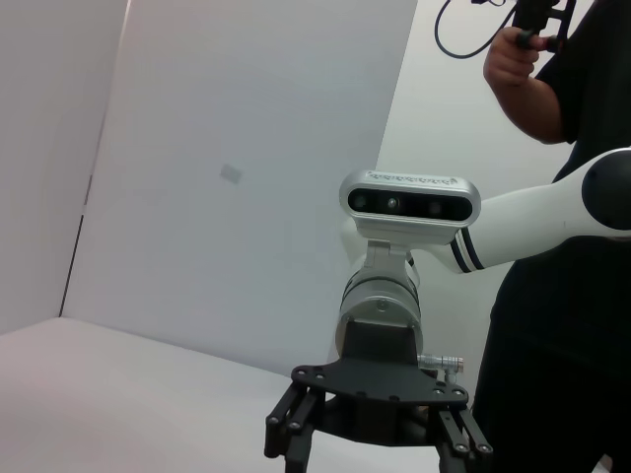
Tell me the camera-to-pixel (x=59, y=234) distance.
about 84.7 centimeters
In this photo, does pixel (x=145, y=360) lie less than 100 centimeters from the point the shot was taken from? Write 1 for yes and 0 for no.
1
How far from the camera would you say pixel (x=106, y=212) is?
about 89.6 centimeters
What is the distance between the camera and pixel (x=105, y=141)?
about 89.4 centimeters
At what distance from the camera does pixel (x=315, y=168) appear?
about 87.4 centimeters
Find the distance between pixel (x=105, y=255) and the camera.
about 89.8 centimeters
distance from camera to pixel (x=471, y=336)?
about 213.2 centimeters
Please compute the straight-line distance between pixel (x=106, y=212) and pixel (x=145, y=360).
about 24.0 centimeters
